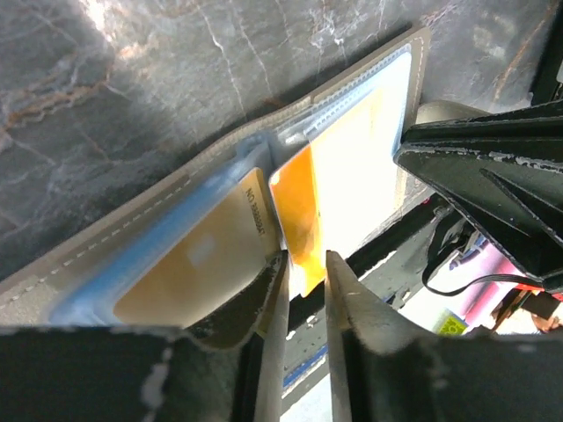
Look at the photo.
How far from the camera would you say pixel <377, 149> is? Round it. 15 centimeters
Work out how much farther pixel <433, 205> lies from the camera than pixel <41, 49> does. Round it. 20 centimeters
Compare pixel <62, 390> with pixel <348, 196>: which one is closer to the camera? pixel <62, 390>
